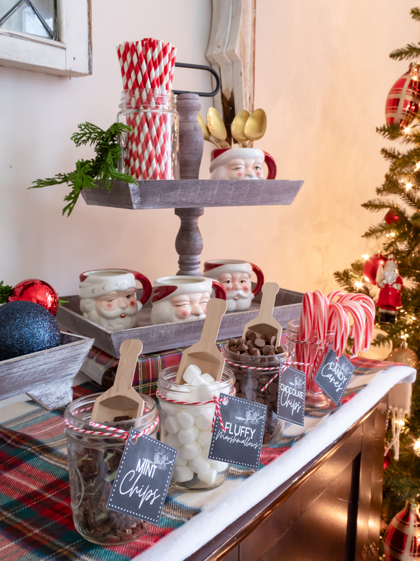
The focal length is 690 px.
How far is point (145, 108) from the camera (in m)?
0.95
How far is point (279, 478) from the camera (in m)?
0.77
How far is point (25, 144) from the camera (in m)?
1.03
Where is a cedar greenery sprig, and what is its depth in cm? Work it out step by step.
Pixel: (93, 165)
Edge pixels: (63, 214), (124, 124)
Size in the image = √((124 − 63)² + (214 − 124)²) = 109 px
True size ≈ 14.8 cm
Distance from the camera = focal length × true size ÷ size in the image = 690 × 14.8 ÷ 109 = 93.7 cm
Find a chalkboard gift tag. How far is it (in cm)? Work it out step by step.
Pixel: (142, 478)
Edge pixels: (134, 516), (152, 438)
Size in the image = √((152 − 134)² + (516 − 438)²) = 80 px
True size ≈ 7.7 cm
Distance from the camera = focal length × true size ÷ size in the image = 690 × 7.7 ÷ 80 = 66.4 cm
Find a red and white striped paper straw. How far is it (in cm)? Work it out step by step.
Pixel: (149, 124)
Edge pixels: (146, 39), (150, 178)
Size in the image = √((150 − 146)² + (178 − 39)²) = 139 px
True size ≈ 19.0 cm
Distance from the camera = focal length × true size ÷ size in the image = 690 × 19.0 ÷ 139 = 94.3 cm
